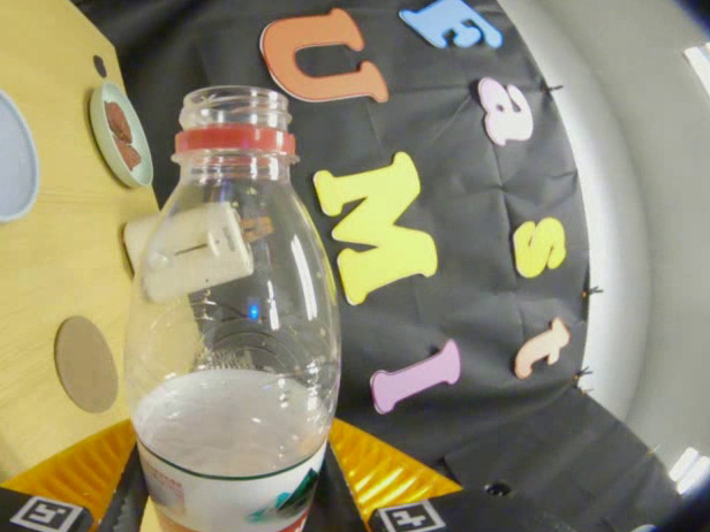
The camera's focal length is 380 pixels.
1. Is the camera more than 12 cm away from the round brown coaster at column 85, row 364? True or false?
True
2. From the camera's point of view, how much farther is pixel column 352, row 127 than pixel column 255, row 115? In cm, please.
~76.8 cm
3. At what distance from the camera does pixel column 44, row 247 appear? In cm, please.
~25.5 cm
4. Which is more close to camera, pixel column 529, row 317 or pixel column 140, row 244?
Pixel column 140, row 244
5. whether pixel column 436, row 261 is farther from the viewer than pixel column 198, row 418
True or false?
True
